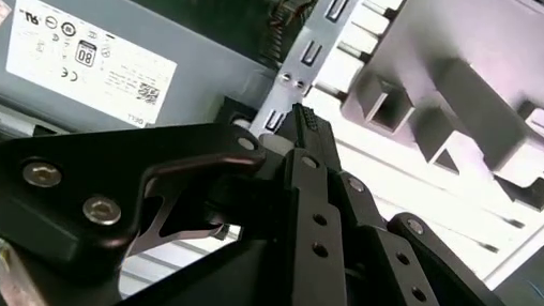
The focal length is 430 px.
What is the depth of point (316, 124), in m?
0.16
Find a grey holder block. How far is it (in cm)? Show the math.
Pixel: (516, 152)
Edge pixels: (475, 141), (508, 106)
Span in pixels = sqrt((508 - 475)^2 + (141 - 106)^2) = 48 px
Actual span: about 2.9 cm
Depth = focal length * actual span / span in pixels = 430 * 2.9 / 48 = 26.0 cm
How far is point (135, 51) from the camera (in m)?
0.20
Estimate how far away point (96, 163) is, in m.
0.09
